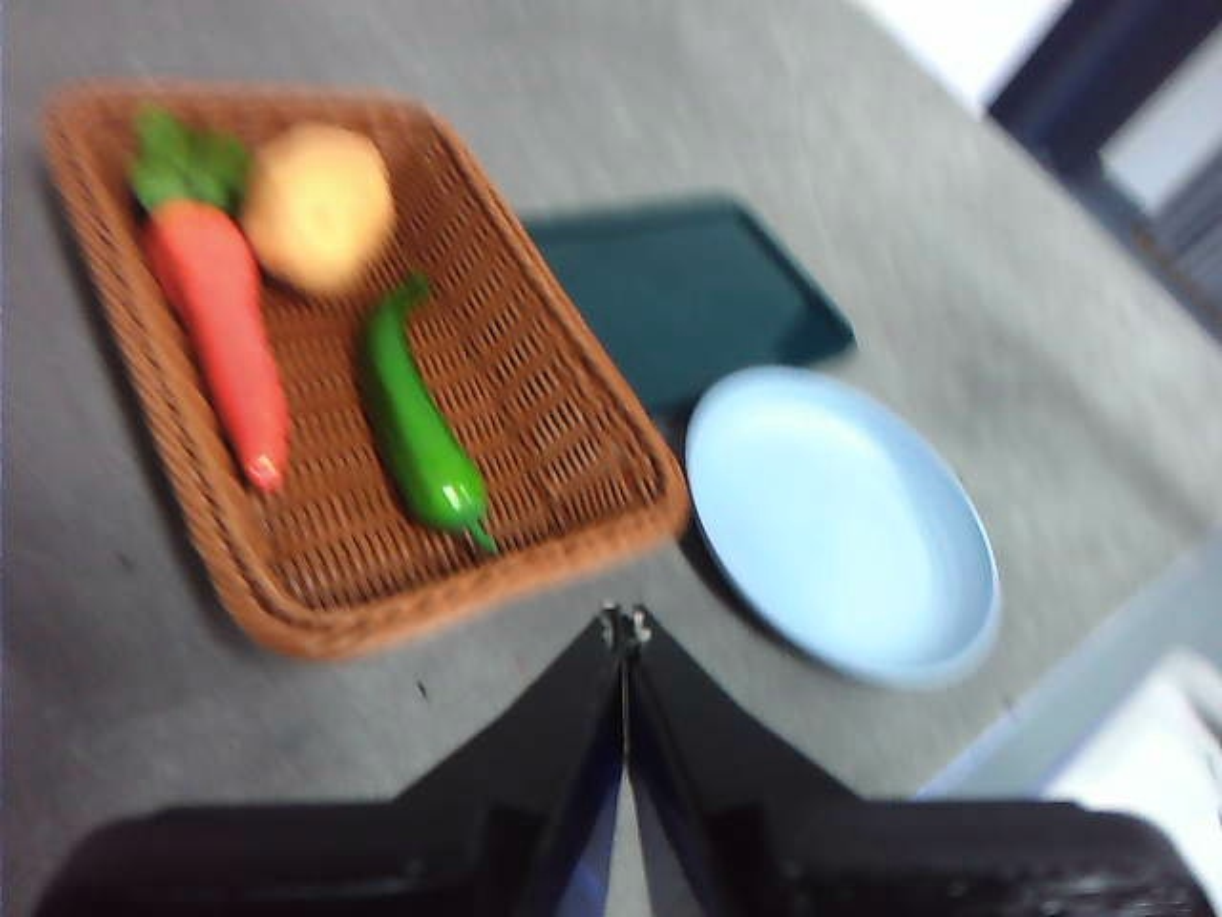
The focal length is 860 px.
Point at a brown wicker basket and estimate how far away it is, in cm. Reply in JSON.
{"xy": [575, 409], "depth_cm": 41.2}
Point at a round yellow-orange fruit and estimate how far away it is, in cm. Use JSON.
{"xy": [319, 203], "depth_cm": 39.1}
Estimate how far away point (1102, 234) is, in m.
0.948
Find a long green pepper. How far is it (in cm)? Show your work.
Pixel: (417, 423)
Opposite edges: (375, 436), (444, 416)
Span in the image = √((444 - 375)² + (436 - 416)²) = 72 px
True span ≈ 3.1 cm
Distance from the camera = focal length × true span / span in the image = 860 × 3.1 / 72 = 37.0 cm
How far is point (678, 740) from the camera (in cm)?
8.9
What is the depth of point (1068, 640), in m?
0.531
